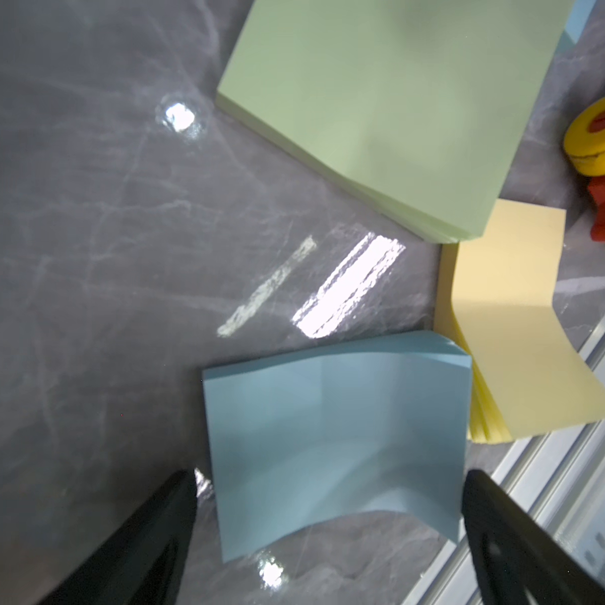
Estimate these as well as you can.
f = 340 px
Q1. As pictured, is the green page located at (x=390, y=91) to the right or the left of the gripper fingers?
A1. Right

Q2. the spot where the blue page located at (x=337, y=427) is: what camera-relative move (left/right, up/down, forward/back) gets the green page located at (x=390, y=91) there? Measure in millimetres.
A2. Left 14 mm, down 88 mm and forward 9 mm

